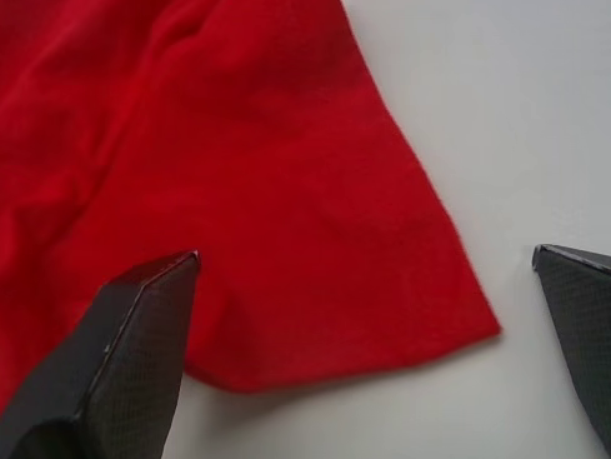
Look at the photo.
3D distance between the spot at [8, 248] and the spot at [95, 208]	2.2 cm
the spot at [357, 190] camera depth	10.8 cm
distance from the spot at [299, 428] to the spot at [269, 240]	3.9 cm
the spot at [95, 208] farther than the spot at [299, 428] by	2.9 cm
